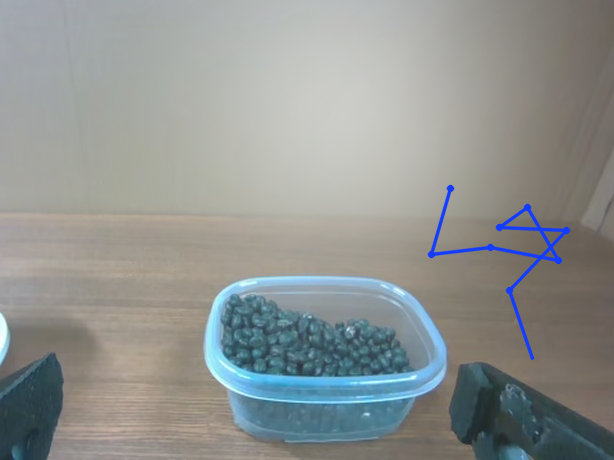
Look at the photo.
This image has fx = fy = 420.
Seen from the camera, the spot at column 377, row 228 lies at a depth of 62cm.
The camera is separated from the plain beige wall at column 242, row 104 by 56cm.
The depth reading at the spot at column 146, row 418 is 29cm.
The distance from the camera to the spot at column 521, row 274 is 54cm.
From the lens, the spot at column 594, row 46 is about 59cm away.
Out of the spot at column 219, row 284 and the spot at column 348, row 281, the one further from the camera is the spot at column 219, row 284.
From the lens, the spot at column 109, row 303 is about 41cm away.
